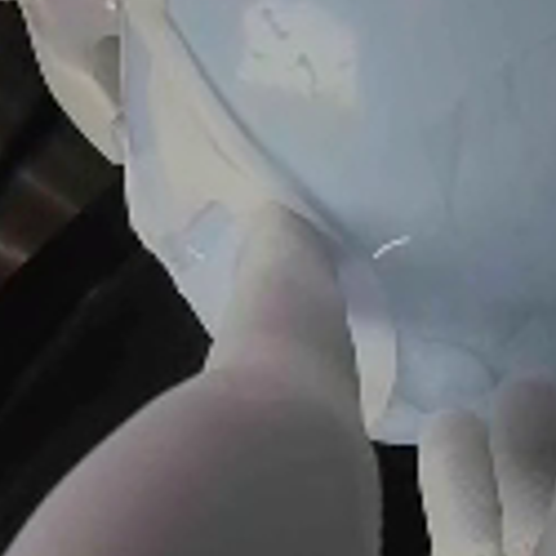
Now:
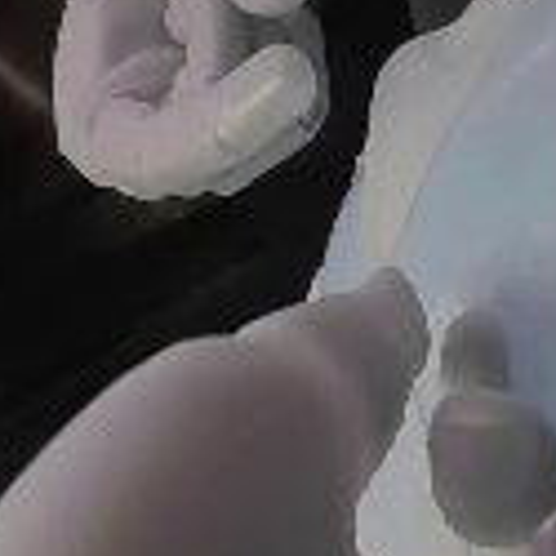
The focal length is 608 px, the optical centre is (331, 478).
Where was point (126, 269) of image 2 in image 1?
out of view
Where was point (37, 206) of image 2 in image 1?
out of view
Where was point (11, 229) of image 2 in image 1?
out of view
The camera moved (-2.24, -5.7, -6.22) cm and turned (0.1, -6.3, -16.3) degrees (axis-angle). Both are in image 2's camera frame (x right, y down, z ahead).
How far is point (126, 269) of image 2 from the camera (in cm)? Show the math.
In image 1: out of view, so can't triangulate
Estimated depth ≈ 124.3 cm
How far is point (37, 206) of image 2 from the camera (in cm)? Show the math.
In image 1: out of view, so can't triangulate
Estimated depth ≈ 110.2 cm
